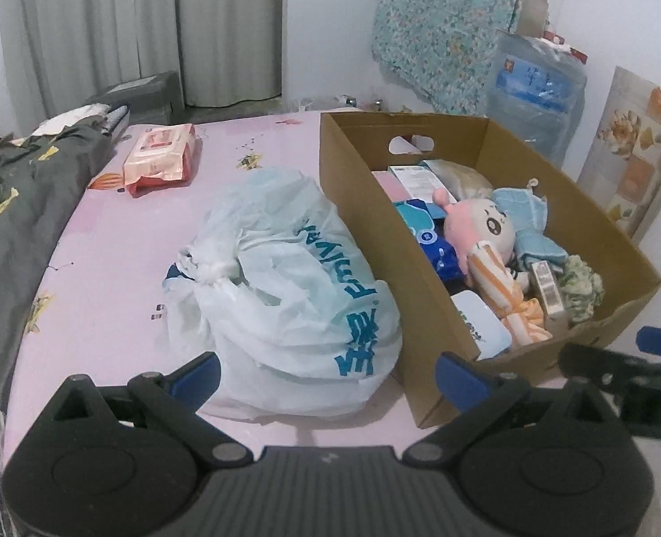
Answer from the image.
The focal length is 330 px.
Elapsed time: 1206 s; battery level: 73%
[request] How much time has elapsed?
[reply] 1206 seconds
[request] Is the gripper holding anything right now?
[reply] No, its jaws are open and nothing is held between them.
[request] The pink wipes packet at pixel (160,159) — depth? Give it in inches. A rough figure will do.
[reply] 18 inches
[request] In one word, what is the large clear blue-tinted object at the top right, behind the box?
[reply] Bottle
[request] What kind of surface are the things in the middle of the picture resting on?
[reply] They are resting on a pale pink, flower-patterned sheet that looks like bedding.
